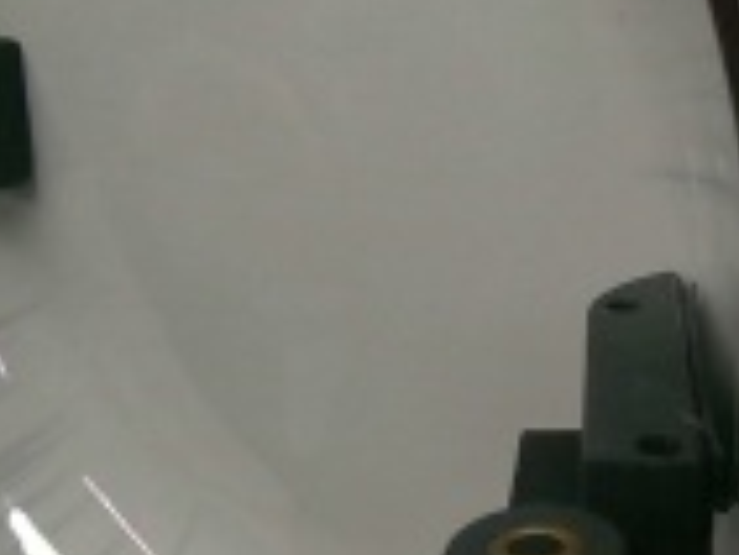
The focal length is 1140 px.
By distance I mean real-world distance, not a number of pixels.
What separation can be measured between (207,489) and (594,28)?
0.366 feet

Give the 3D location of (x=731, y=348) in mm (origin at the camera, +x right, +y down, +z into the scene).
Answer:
(30, 6, 93)

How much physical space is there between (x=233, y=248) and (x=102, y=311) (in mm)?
31

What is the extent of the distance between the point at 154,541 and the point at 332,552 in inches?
1.41

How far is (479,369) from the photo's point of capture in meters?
0.148

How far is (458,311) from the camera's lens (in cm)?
14.9

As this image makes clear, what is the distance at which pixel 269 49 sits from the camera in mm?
164

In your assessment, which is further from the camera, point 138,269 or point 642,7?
point 138,269

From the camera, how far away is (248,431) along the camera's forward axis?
0.186 m

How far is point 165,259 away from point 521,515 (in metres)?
0.125

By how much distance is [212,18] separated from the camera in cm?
16.9

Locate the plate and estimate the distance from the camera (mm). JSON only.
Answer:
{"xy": [317, 133], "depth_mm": 163}

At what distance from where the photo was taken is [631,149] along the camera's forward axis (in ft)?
0.366

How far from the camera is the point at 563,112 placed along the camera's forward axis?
0.120m

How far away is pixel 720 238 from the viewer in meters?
0.098

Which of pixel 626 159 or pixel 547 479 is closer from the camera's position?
pixel 547 479

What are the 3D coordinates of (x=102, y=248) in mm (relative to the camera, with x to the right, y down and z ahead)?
(-41, -4, 198)

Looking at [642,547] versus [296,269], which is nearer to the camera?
[642,547]
